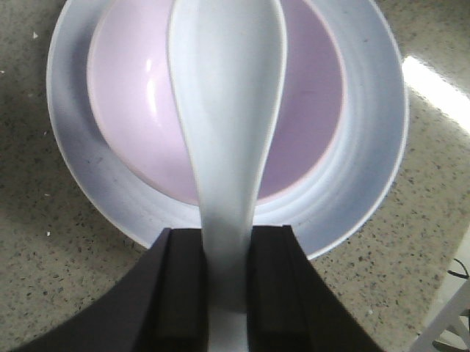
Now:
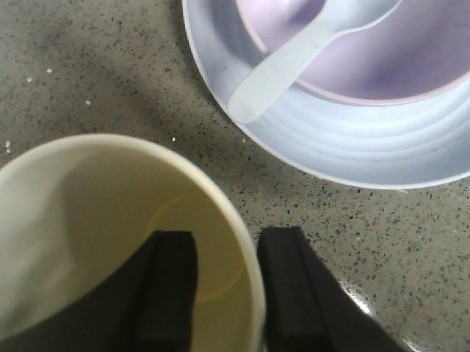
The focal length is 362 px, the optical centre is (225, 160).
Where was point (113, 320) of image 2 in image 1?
on the gripper
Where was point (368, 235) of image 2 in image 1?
hidden
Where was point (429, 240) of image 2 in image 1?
hidden
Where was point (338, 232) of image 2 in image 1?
hidden
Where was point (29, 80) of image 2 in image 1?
out of view
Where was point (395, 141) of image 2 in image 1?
[267, 218]
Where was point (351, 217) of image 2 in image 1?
hidden
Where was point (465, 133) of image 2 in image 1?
[323, 206]
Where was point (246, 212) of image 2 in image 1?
hidden
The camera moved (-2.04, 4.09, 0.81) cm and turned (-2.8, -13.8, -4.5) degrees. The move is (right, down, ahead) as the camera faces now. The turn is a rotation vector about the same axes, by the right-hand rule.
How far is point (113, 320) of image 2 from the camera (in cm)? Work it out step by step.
In image 1: it moves with the camera, so can't triangulate
Depth ≈ 6.4 cm
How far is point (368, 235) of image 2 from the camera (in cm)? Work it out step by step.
In image 1: hidden, so can't triangulate
Depth ≈ 22.3 cm
